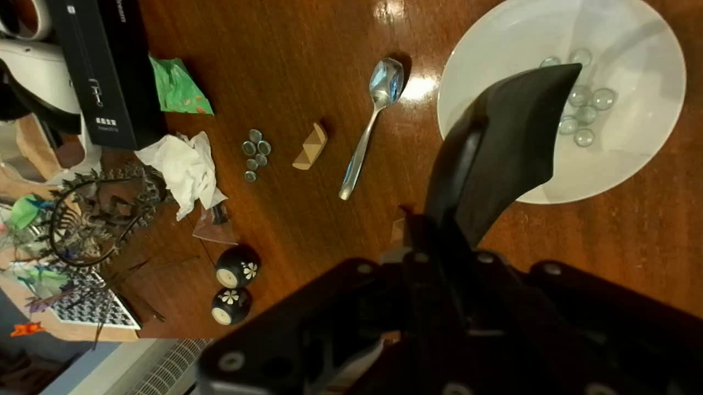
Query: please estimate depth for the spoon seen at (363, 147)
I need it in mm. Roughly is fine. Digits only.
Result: 519
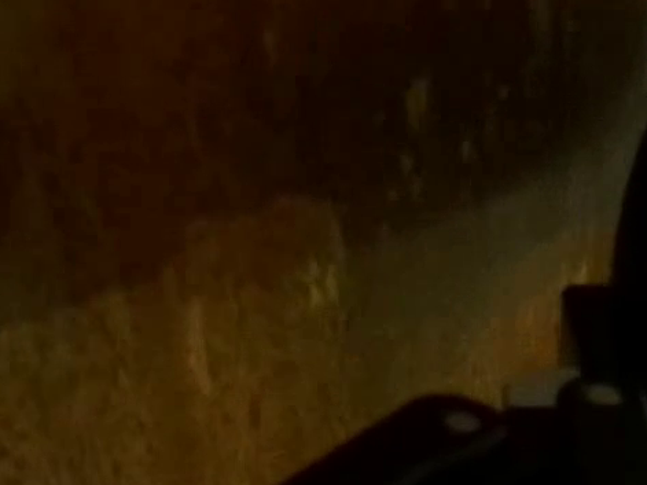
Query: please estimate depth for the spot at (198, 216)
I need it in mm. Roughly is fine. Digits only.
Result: 171
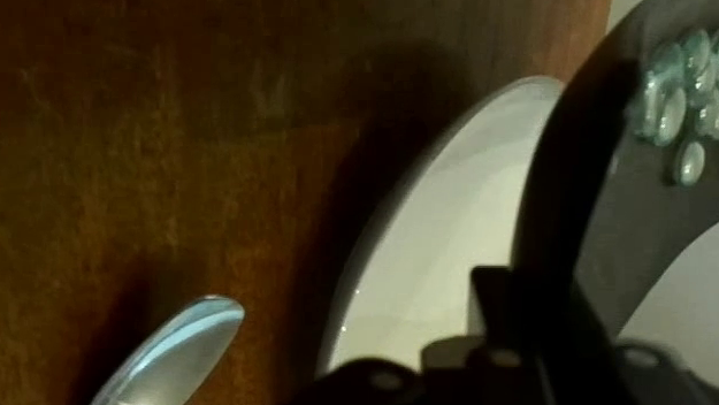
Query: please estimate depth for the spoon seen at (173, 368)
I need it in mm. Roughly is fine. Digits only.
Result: 246
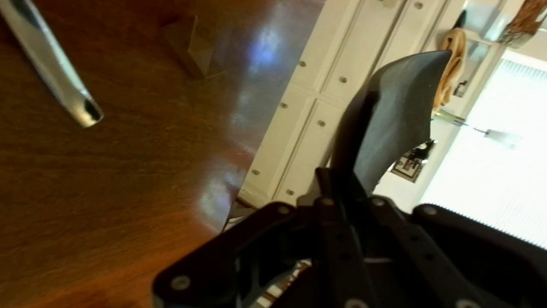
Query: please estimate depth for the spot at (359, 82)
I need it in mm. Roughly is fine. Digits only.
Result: 1635
